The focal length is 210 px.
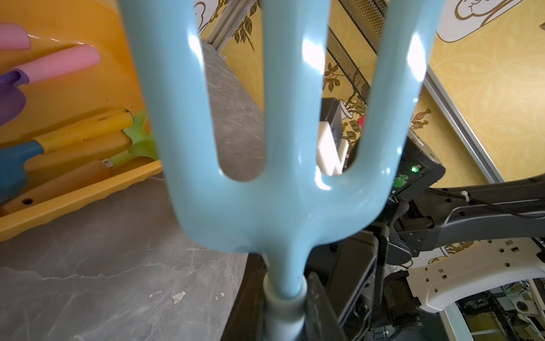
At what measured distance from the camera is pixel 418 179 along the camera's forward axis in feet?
0.485

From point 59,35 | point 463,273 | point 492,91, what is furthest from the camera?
point 492,91

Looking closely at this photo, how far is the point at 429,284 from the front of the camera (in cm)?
27.4

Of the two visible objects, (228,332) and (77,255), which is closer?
(228,332)

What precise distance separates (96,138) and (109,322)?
0.622 ft

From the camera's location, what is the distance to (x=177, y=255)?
10.46 inches

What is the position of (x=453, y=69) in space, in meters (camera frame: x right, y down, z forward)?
(0.462, -0.241, 0.498)

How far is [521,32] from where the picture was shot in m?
0.433

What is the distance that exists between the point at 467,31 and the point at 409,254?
0.576 m

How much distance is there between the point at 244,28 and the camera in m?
0.645

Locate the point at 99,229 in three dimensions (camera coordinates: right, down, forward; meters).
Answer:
(-0.182, 0.058, 0.225)

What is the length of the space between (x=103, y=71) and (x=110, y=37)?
53mm

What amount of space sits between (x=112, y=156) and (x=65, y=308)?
153mm

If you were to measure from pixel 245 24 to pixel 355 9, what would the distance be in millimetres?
328

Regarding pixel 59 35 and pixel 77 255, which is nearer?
pixel 77 255

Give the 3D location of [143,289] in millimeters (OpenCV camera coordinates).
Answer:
(-137, 118, 225)

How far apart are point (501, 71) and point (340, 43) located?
0.390m

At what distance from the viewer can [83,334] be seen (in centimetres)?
18.3

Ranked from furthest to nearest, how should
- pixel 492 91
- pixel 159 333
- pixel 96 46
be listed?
pixel 492 91, pixel 96 46, pixel 159 333

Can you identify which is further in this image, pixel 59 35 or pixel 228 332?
pixel 59 35

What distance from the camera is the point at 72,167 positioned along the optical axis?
0.230 m

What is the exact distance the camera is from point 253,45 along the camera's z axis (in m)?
0.654

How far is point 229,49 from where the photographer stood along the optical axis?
68.6 centimetres
